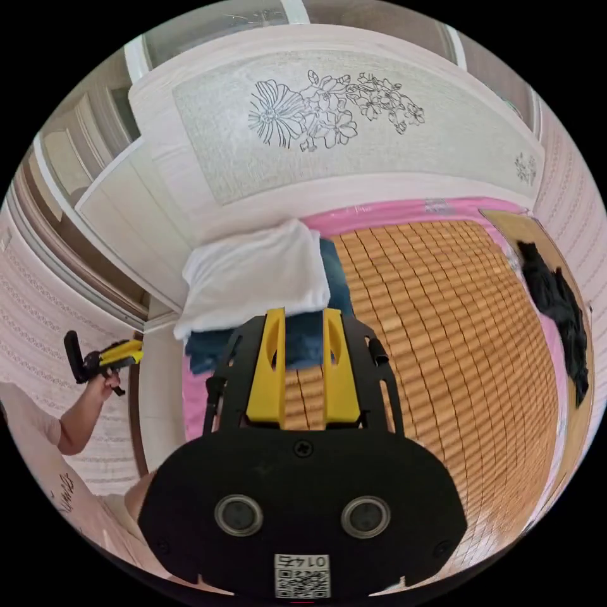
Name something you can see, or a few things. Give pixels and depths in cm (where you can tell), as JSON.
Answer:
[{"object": "headboard", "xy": [327, 146]}, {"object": "black garment", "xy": [559, 310]}, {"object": "bamboo mat", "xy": [435, 327], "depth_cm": 24.4}, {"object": "white long sleeve", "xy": [254, 279], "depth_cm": 25.8}, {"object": "blue garment", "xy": [303, 345], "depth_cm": 20.8}]

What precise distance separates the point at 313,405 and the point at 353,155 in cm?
49.0

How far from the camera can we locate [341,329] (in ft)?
0.32

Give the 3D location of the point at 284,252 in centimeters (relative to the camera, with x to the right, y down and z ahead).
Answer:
(-3.4, -9.2, 27.7)

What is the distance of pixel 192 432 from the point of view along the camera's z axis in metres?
0.23

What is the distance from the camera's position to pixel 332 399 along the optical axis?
0.209 feet

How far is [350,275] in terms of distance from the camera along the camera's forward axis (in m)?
0.31

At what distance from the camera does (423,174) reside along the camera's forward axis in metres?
0.33

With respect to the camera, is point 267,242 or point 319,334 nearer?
point 319,334

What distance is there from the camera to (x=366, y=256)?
1.073ft

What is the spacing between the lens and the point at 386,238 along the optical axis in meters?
0.34

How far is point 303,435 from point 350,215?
0.45 m

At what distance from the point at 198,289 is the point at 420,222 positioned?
0.52m

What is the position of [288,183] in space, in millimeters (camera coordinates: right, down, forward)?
(-37, -279, 332)

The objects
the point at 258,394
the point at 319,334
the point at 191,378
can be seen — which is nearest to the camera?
the point at 258,394

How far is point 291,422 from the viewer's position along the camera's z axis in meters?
0.21

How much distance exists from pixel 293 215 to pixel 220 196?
0.18 metres

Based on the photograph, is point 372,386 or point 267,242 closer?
point 372,386
